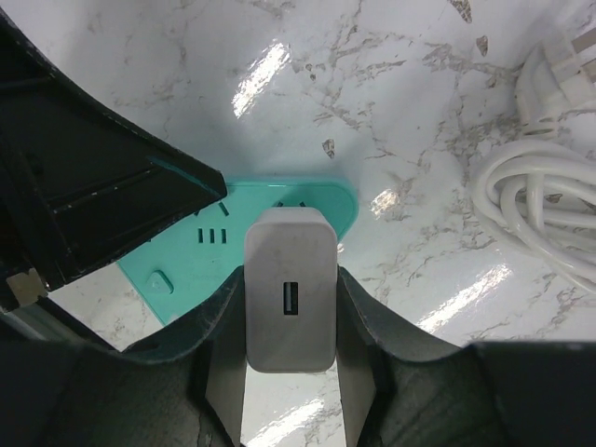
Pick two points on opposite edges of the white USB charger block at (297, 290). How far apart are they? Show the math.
Real size ≈ 3.1 cm
Edges: (245, 290), (335, 290)
Size in the image = 335 − 245 = 90 px
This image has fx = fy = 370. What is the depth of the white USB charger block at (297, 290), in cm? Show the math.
Distance = focal length × real size ÷ size in the image = 370 × 3.1 ÷ 90 = 12.7 cm
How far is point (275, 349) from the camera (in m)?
0.125
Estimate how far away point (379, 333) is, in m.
0.081
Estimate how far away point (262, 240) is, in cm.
12.2
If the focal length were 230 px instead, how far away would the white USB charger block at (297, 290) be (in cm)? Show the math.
Distance = focal length × real size ÷ size in the image = 230 × 3.1 ÷ 90 = 7.9 cm
